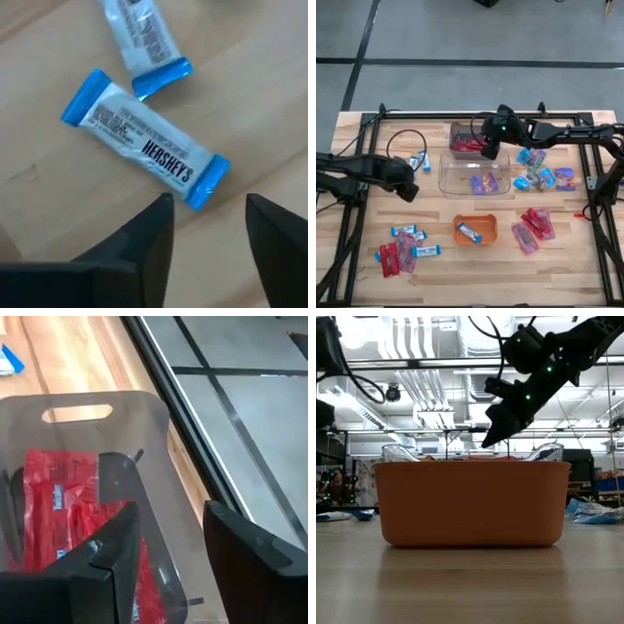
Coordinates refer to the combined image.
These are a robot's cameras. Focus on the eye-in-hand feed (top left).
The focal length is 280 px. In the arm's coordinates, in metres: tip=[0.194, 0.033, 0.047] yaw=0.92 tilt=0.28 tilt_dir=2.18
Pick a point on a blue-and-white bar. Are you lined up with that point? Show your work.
Blue-and-white bar: at (145, 146)
Where the gripper would land: (196, 183)
Error right in the image: about -0.029 m
Error up in the image: about 0.021 m
Image right, in the arm's axes = (cos(yaw), sin(yaw)) = (cos(0.92), sin(0.92)) = (0.606, 0.796)
Image up, in the arm's axes = (-sin(yaw), cos(yaw)) = (-0.796, 0.606)
Move = error right * image right + error up * image up = -0.029 * (0.606, 0.796) + 0.021 * (-0.796, 0.606) = (-0.034, -0.010) m
Target = tip + move = (0.194, 0.033) + (-0.034, -0.010) = (0.160, 0.023) m
Length of the move = sqrt((-0.034)^2 + (-0.010)^2) = 0.035 m
Lined up (within 0.02 m)? 0.035 >= 0.02, so no
